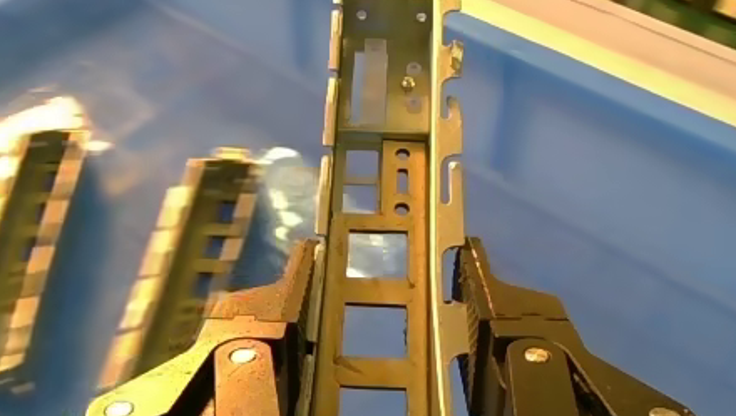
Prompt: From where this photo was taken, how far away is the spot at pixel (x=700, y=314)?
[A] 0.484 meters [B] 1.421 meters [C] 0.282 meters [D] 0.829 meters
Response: [C]

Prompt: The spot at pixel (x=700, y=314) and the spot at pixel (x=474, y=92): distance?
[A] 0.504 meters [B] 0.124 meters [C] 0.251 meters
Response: [B]

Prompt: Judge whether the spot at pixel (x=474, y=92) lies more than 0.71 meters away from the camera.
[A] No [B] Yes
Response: [A]

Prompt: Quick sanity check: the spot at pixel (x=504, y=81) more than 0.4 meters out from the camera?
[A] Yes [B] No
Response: [B]

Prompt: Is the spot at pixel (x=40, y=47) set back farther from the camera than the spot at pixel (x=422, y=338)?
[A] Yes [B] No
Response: [A]

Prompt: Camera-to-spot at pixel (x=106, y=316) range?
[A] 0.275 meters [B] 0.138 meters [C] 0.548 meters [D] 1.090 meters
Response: [A]

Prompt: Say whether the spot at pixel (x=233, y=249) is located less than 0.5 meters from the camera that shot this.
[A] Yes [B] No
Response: [A]

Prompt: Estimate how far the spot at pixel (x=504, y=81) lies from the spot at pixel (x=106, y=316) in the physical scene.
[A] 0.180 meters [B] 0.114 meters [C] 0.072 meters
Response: [A]

